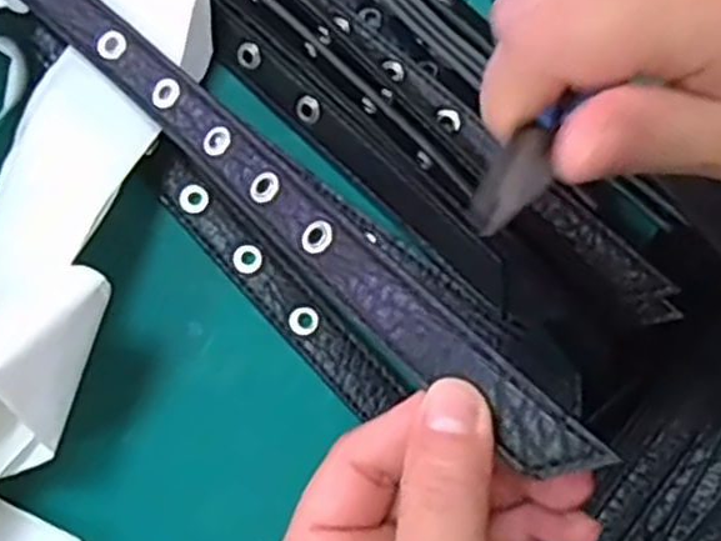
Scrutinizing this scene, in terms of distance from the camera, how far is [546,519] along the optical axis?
0.760 ft

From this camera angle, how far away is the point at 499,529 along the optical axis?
244 mm

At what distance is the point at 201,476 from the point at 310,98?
13.8cm

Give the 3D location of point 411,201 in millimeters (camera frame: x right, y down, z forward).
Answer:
(18, -24, 321)

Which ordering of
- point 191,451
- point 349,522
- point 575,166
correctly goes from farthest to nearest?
point 191,451 → point 349,522 → point 575,166

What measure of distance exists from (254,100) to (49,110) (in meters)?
0.074

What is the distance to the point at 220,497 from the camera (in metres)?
0.312

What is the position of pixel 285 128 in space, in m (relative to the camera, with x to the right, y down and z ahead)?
(-0.028, -0.053, 0.340)

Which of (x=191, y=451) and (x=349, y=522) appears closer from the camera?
(x=349, y=522)

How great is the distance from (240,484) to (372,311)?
107 millimetres

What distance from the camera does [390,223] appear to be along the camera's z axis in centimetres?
33.0

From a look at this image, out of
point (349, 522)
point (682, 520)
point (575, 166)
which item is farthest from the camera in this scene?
point (682, 520)

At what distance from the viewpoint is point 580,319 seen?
12.40 inches

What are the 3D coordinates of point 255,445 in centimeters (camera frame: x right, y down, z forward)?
(-3.6, 6.0, 31.6)

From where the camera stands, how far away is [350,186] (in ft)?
1.094

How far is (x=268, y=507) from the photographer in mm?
311

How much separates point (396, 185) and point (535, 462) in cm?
13.4

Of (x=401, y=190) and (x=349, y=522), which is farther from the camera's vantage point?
(x=401, y=190)

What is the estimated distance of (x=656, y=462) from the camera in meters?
0.407

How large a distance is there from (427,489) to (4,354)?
12.4 centimetres

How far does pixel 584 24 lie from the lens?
0.642 feet

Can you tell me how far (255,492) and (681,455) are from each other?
0.203 m

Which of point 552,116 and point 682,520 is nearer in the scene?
point 552,116
